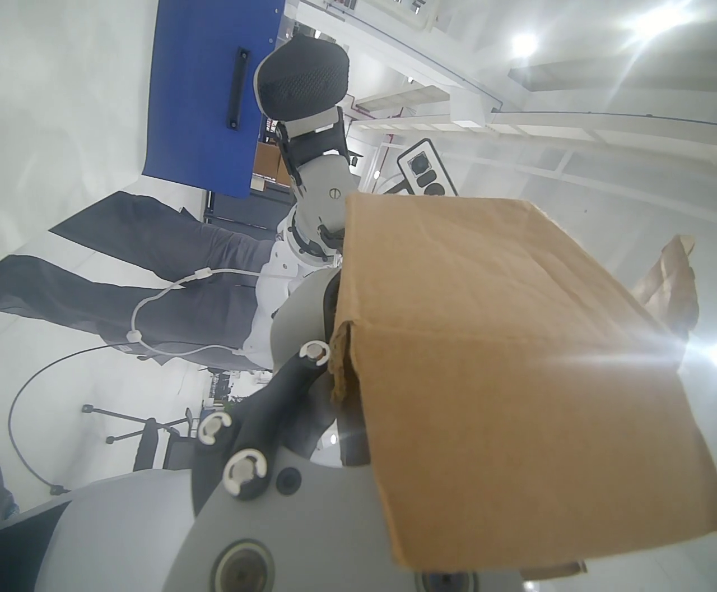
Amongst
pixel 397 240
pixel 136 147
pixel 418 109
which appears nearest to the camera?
pixel 397 240

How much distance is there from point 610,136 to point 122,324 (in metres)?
5.520

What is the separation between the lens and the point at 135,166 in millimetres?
425

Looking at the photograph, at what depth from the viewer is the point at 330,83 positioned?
0.516 feet

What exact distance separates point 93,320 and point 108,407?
1.868 meters

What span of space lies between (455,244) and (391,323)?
3.8 centimetres

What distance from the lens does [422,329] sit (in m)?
0.064

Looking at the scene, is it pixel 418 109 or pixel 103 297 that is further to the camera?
pixel 418 109

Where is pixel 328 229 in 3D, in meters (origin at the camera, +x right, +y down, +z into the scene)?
(-0.015, -0.052, 0.212)

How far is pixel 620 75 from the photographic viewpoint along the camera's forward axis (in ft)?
10.222

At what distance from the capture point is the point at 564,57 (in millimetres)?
3529

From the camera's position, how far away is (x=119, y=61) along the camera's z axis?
0.303m

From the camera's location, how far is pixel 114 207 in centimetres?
70.9

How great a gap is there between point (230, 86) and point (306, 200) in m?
0.452

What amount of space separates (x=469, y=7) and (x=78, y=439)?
7.288 meters

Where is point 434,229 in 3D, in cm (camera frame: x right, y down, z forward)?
(2.9, -2.2, 9.1)

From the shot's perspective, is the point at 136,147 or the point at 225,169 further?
the point at 225,169

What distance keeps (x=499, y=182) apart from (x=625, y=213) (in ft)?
7.218

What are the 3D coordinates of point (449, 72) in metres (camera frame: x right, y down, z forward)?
(1.769, -3.900, 4.485)

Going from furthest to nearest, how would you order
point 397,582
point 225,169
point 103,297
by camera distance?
point 103,297 > point 225,169 > point 397,582

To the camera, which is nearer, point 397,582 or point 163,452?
point 397,582

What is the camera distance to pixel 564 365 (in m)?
0.061

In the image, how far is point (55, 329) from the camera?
127.4 centimetres
